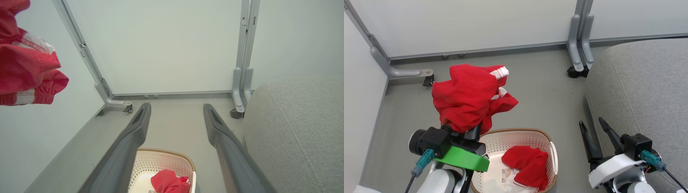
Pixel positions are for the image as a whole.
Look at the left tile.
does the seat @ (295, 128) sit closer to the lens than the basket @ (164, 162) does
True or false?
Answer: true
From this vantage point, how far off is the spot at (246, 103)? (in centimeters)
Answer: 75.8 cm
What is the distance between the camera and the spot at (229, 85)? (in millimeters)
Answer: 859 mm
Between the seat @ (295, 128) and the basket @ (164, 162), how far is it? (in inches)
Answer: 17.3 in
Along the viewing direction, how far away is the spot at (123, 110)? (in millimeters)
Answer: 989 mm
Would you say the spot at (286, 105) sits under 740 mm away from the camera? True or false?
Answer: true
